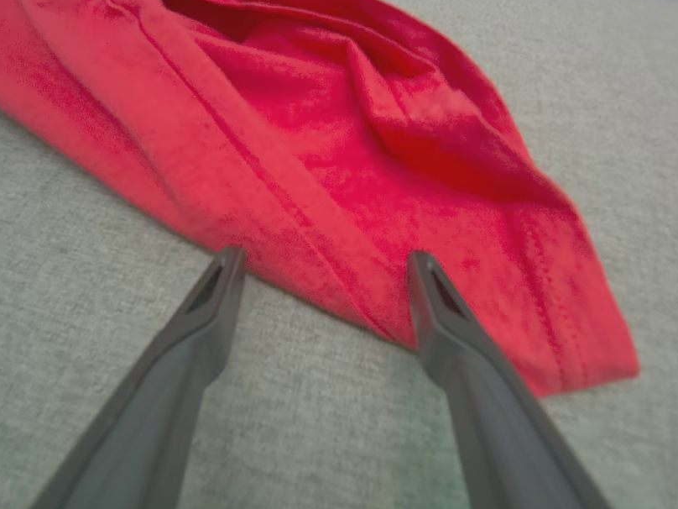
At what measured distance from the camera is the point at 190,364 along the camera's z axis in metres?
0.075

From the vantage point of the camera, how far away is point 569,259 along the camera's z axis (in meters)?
0.112

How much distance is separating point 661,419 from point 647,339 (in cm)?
2.1

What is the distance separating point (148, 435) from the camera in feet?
0.205

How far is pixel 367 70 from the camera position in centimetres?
13.6

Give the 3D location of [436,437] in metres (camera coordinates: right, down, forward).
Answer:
(0.022, 0.041, 0.095)

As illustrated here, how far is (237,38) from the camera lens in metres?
0.149

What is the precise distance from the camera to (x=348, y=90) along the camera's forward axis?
14.1 centimetres

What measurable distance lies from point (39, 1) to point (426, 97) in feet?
0.423

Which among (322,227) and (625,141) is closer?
(322,227)

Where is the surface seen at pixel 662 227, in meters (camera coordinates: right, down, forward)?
(0.107, -0.009, 0.135)

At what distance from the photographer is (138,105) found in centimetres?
11.6

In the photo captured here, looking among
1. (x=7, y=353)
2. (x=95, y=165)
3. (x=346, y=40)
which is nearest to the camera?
(x=7, y=353)

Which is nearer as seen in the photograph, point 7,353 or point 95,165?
point 7,353

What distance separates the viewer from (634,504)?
93mm

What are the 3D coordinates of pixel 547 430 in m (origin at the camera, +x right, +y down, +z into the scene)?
(0.032, 0.027, 0.065)

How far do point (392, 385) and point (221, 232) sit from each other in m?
0.059

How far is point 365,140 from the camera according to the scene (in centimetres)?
13.5

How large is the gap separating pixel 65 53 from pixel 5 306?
77mm

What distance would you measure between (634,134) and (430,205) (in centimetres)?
10.2

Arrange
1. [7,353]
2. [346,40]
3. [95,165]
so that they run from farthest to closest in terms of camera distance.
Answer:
[346,40] → [95,165] → [7,353]

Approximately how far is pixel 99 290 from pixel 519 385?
0.330 feet

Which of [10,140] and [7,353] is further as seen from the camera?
[10,140]
